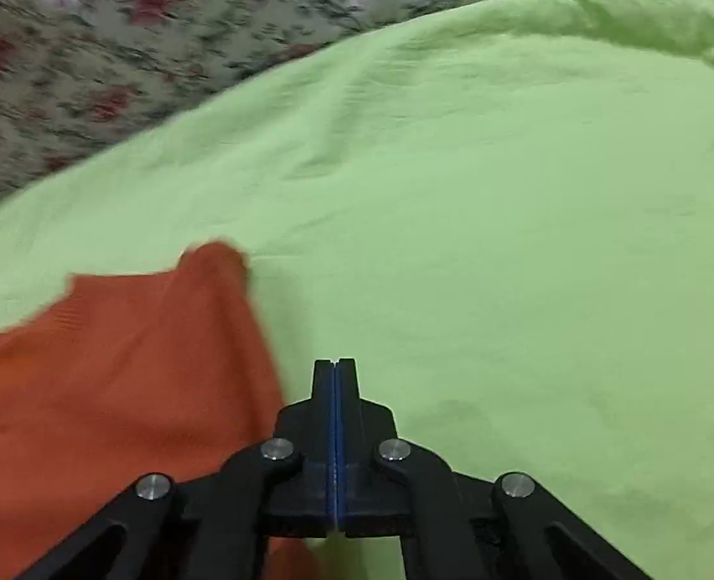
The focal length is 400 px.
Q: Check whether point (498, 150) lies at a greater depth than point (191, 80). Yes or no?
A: No.
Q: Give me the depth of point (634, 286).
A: About 5.3 inches.
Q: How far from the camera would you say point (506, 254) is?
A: About 6.5 inches.
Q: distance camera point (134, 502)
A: About 2.4 inches.
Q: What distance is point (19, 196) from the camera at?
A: About 11.5 inches.
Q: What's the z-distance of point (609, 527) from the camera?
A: About 3.5 inches.
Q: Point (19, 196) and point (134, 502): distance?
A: About 16.0 inches.
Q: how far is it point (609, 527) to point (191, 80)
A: About 15.0 inches.
